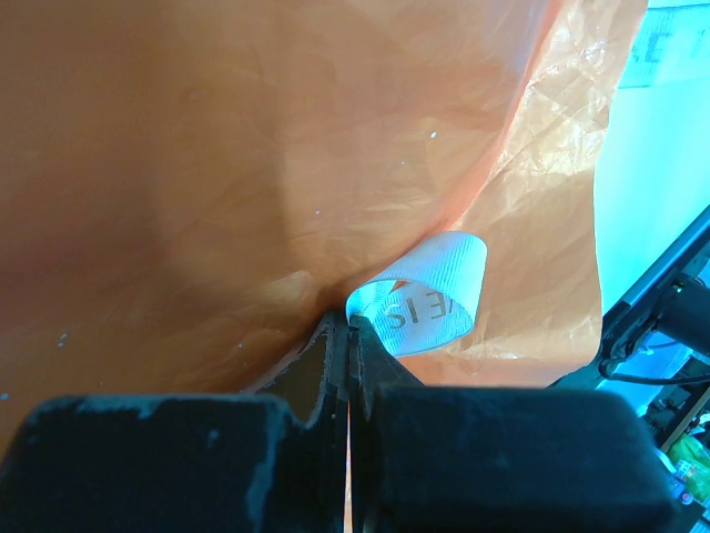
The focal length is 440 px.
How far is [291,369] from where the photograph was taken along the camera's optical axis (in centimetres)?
9.3

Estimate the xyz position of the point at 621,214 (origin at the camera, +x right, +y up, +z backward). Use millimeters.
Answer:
(179, 36, -290)

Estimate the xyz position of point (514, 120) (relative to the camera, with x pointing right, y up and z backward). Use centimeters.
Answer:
(5.8, 5.4, -15.9)

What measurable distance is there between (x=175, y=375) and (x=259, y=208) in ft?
0.173

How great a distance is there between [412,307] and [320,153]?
6.2cm

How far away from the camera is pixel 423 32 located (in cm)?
11.5

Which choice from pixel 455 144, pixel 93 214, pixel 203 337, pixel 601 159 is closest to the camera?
pixel 93 214

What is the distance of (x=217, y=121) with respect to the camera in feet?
0.316

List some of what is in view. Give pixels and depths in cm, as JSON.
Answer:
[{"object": "paper", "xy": [222, 167], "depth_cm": 10.2}]

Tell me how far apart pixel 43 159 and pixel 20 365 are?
4.8 cm

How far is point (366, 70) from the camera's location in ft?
0.368

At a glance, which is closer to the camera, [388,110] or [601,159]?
[388,110]

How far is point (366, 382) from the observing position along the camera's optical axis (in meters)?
0.085

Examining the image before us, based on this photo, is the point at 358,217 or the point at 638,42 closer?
the point at 358,217

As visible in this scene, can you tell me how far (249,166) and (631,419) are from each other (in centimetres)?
9.3

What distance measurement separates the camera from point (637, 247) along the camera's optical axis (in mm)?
348

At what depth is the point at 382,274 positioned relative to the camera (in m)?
0.142

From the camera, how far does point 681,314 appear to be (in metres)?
0.430
